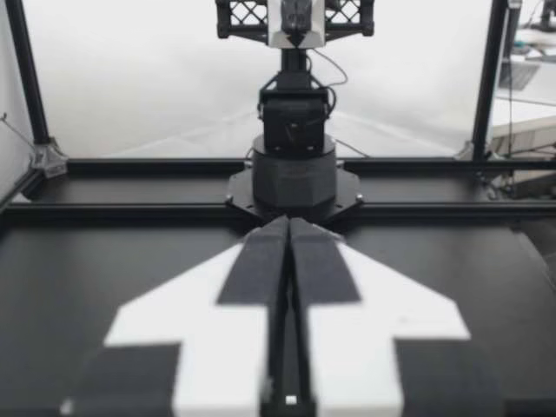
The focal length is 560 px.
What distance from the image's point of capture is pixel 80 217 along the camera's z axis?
77.2cm

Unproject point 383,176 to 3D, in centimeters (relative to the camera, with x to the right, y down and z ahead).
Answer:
(14.2, -4.7, 89.3)

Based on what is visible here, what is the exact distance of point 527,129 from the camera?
3.537 feet

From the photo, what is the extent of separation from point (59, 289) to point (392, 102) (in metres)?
0.596

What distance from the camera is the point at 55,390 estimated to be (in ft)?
1.613

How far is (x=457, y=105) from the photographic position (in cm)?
91.2

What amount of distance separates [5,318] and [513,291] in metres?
0.550

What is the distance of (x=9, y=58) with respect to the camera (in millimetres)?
819

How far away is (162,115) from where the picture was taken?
3.164ft

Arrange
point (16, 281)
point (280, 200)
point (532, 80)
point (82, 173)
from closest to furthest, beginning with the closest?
1. point (16, 281)
2. point (280, 200)
3. point (82, 173)
4. point (532, 80)

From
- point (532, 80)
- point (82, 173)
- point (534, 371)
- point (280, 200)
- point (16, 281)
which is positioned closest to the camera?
point (534, 371)

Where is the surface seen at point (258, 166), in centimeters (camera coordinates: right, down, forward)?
(-5.0, -5.3, 75.1)

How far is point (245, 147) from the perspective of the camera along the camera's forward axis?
1033 mm

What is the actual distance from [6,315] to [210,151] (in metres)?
0.506

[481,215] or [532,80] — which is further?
[532,80]

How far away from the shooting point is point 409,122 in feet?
3.109

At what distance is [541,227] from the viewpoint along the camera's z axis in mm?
750

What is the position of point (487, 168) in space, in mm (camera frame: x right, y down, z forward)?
(315, -60, 909)

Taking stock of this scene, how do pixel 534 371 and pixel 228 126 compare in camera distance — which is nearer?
pixel 534 371

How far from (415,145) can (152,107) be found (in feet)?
1.508

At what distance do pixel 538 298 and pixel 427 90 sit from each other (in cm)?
42.5

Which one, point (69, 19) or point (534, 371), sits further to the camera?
point (69, 19)

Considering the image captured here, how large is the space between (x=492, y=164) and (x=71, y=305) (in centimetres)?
66.7
